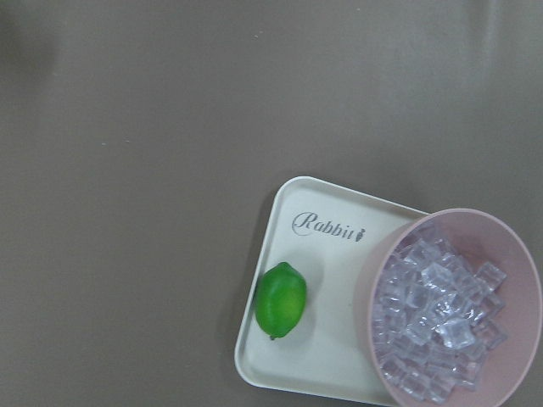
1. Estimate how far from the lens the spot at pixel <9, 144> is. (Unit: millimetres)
Depth: 358 millimetres.
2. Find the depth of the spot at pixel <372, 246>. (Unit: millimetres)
Looks like 454 millimetres.
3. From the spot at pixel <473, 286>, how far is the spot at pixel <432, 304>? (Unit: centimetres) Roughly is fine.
approx 5 centimetres
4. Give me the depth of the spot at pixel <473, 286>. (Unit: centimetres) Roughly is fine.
Roughly 41 centimetres.
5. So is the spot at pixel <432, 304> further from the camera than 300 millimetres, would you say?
Yes
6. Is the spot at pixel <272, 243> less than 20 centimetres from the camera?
No
